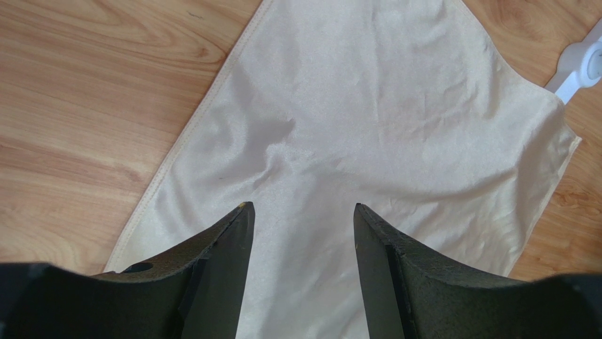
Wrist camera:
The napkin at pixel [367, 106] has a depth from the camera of 12 in.
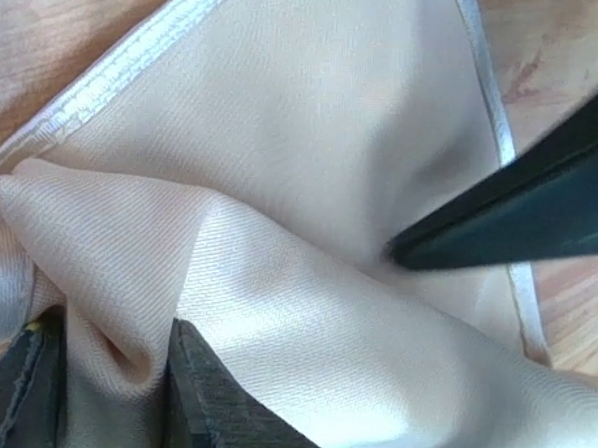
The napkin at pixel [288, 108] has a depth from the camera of 8 in.
